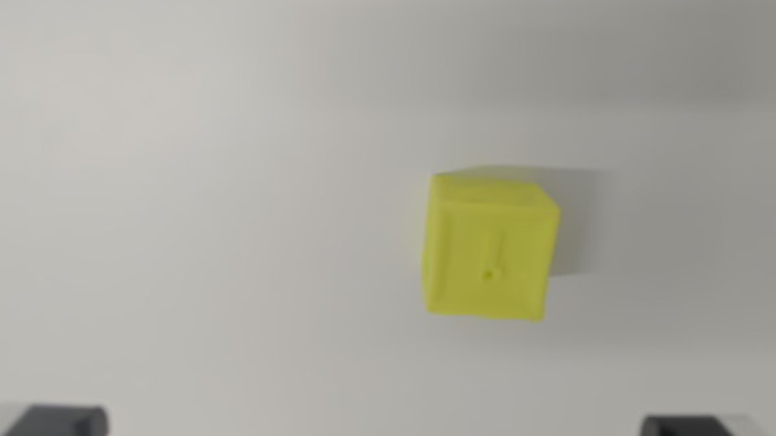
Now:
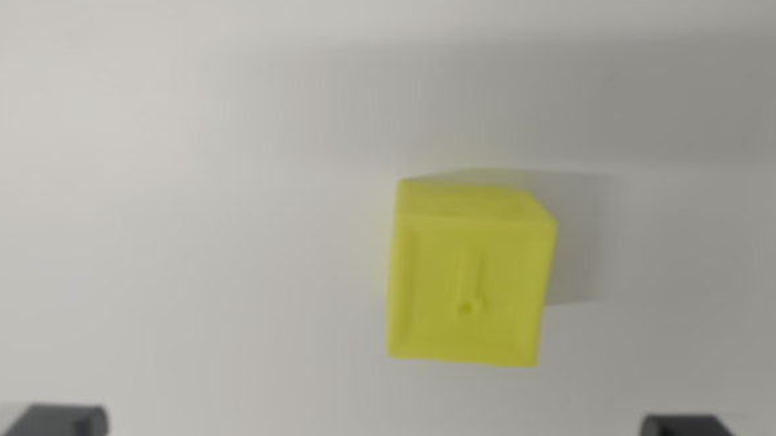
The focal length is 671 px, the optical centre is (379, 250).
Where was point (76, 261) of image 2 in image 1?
[171, 240]
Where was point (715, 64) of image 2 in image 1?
[687, 81]
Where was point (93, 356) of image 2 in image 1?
[182, 318]
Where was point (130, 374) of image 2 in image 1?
[212, 332]
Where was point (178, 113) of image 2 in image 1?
[257, 121]
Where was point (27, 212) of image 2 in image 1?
[133, 200]
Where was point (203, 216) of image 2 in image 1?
[274, 203]
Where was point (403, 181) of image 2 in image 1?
[436, 175]
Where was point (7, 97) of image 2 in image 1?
[120, 108]
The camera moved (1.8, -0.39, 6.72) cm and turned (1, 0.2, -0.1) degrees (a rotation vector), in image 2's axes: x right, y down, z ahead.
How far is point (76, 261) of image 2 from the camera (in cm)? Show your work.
In image 1: (171, 240)
Lens distortion: small
With the camera's turn undone = (171, 240) rotated by (-1, -0.2, 0.1) degrees = (168, 251)
Parallax in x = 168 − 76 = 92 px
Pixels from centre = 168 − 379 = -211 px
Depth = (focal length × move right − pixels from centre × move ahead) ÷ parallax = (671 × 1.8 − (-211) × 6.72) ÷ 92 = (1207.8 − (-1417.92)) ÷ 92 = 2625.72 ÷ 92 = 28.5 cm
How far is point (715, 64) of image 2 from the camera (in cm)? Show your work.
In image 1: (687, 81)
Lens distortion: small
With the camera's turn undone = (687, 81) rotated by (-1, -0.2, 0.1) degrees = (683, 94)
Parallax in x = 683 − 715 = -32 px
Pixels from centre = 683 − 379 = 304 px
Depth = (focal length × move right − pixels from centre × move ahead) ÷ parallax = (671 × 1.8 − 304 × 6.72) ÷ (-32) = (1207.8 − 2042.88) ÷ (-32) = -835.08 ÷ (-32) = 26.1 cm
